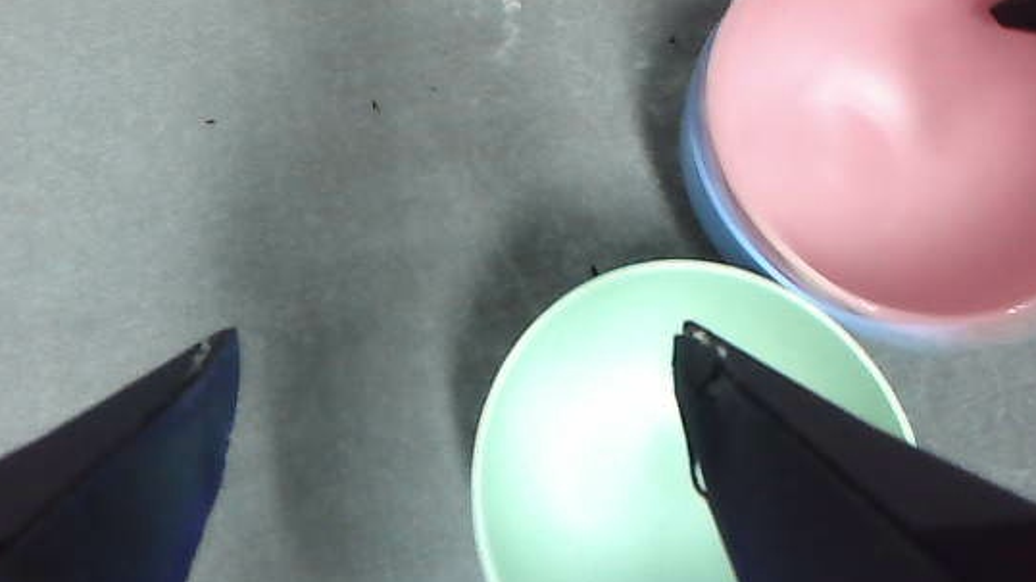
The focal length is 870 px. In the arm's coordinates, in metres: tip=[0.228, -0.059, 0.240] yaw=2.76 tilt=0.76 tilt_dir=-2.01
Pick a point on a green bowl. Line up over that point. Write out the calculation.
Green bowl: at (600, 542)
Where the gripper would land: (428, 472)
Error right in the picture ~ 0.065 m
Error up in the picture ~ -0.026 m
Picture right, in the arm's axes = (cos(yaw), sin(yaw)) = (cos(2.76), sin(2.76)) = (-0.928, 0.372)
Picture up, in the arm's axes = (-sin(yaw), cos(yaw)) = (-0.372, -0.928)
Move = error right * picture right + error up * picture up = 0.065 * (-0.928, 0.372) + (-0.026) * (-0.372, -0.928) = (-0.051, 0.048) m
Target = tip + move = (0.228, -0.059) + (-0.051, 0.048) = (0.177, -0.011) m
Distance to move = sqrt((-0.051)**2 + 0.048**2) = 0.070 m
Lined up already (within 0.02 m)? 0.070 >= 0.02, so no
